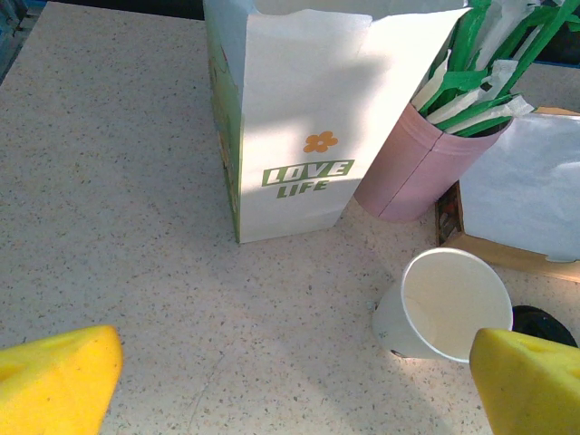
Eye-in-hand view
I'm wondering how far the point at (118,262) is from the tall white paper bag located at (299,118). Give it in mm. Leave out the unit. 251
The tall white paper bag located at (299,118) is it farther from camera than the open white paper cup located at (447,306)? No
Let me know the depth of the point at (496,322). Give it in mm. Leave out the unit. 270
